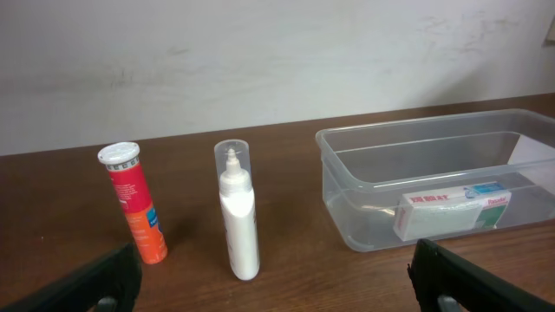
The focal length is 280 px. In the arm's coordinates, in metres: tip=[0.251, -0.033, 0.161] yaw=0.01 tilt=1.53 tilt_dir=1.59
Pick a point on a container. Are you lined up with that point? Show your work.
Container: at (390, 159)
Going straight down, the gripper lands: below the picture
Error right in the picture ≈ 0.156 m
Error up in the picture ≈ 0.282 m
Picture right, in the arm's axes = (cos(yaw), sin(yaw)) = (cos(0.01), sin(0.01)) = (1.000, 0.010)
Picture up, in the arm's axes = (-sin(yaw), cos(yaw)) = (-0.010, 1.000)
Move = error right × picture right + error up × picture up = 0.156 × (1.000, 0.010) + 0.282 × (-0.010, 1.000) = (0.153, 0.284) m
Target = tip + move = (0.251, -0.033) + (0.153, 0.284) = (0.404, 0.251) m
Distance to move = √(0.153² + 0.284²) = 0.323 m
Lined up (within 0.02 m)? 0.323 ≥ 0.02, so no
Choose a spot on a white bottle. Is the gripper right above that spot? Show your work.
White bottle: at (236, 185)
Going straight down, the gripper lands: below the picture
Error right in the picture ≈ -0.037 m
Error up in the picture ≈ 0.130 m
Picture right, in the arm's axes = (cos(yaw), sin(yaw)) = (cos(0.01), sin(0.01)) = (1.000, 0.010)
Picture up, in the arm's axes = (-sin(yaw), cos(yaw)) = (-0.010, 1.000)
Move = error right × picture right + error up × picture up = -0.037 × (1.000, 0.010) + 0.130 × (-0.010, 1.000) = (-0.038, 0.130) m
Target = tip + move = (0.251, -0.033) + (-0.038, 0.130) = (0.213, 0.097) m
Distance to move = √((-0.038)² + 0.130²) = 0.135 m
Lined up (within 0.02 m)? 0.135 ≥ 0.02, so no
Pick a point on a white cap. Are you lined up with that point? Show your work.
White cap: at (118, 152)
Going straight down, the gripper lands: below the picture
Error right in the picture ≈ -0.143 m
Error up in the picture ≈ 0.152 m
Picture right, in the arm's axes = (cos(yaw), sin(yaw)) = (cos(0.01), sin(0.01)) = (1.000, 0.010)
Picture up, in the arm's axes = (-sin(yaw), cos(yaw)) = (-0.010, 1.000)
Move = error right × picture right + error up × picture up = -0.143 × (1.000, 0.010) + 0.152 × (-0.010, 1.000) = (-0.145, 0.151) m
Target = tip + move = (0.251, -0.033) + (-0.145, 0.151) = (0.106, 0.118) m
Distance to move = √((-0.145)² + 0.151²) = 0.209 m
Lined up (within 0.02 m)? 0.209 ≥ 0.02, so no
